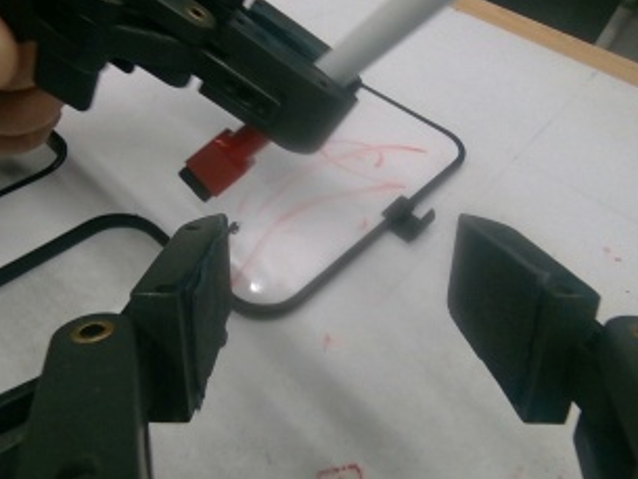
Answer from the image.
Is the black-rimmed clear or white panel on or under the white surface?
On
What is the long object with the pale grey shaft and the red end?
It looks like a whiteboard marker or a similar marking tool.
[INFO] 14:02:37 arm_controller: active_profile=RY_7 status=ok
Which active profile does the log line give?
The active profile is RY_7.
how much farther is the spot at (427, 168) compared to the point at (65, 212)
around 50 mm
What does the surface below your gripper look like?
It is a white, flat surface with some red marks on it.
